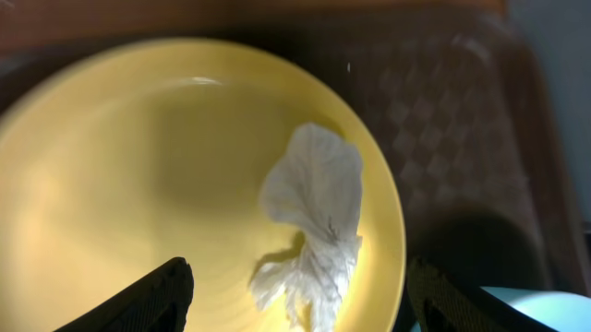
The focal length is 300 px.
Q1. Estimate the camera's range to the surface at column 520, row 267. Round it. Spell it out.
A1. Eighteen centimetres.

Q2. How far is the surface at column 428, row 65 from where the picture was taken? Round it. Spell it out.
A2. Eighteen centimetres.

Q3. Tell me the distance between the camera and the surface at column 315, row 36. Round it. Spell it out.
A3. Seventeen centimetres.

Q4. What's the range from the camera to the surface at column 6, row 219? Round it. Spell it out.
A4. Twelve centimetres.

